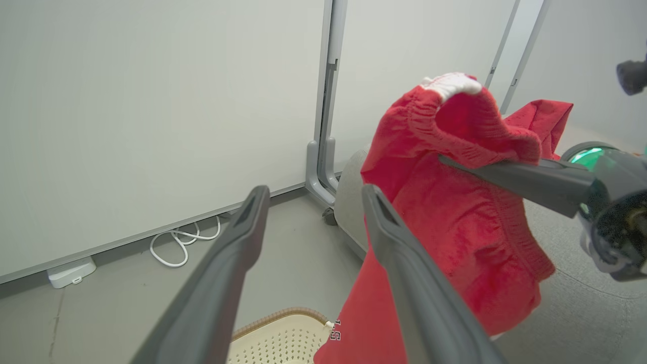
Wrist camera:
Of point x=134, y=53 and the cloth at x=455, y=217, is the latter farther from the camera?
No.
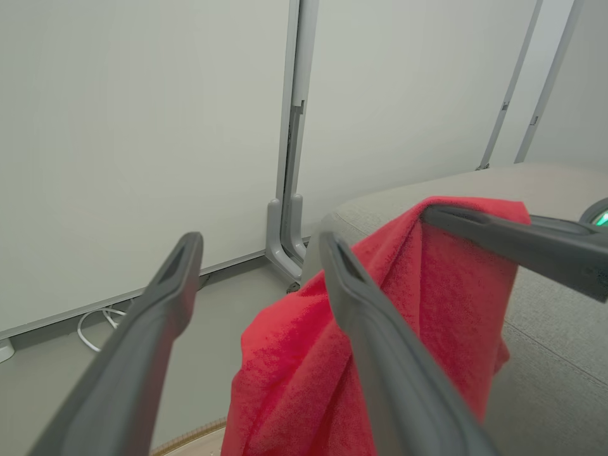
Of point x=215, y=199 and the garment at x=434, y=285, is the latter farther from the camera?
No.
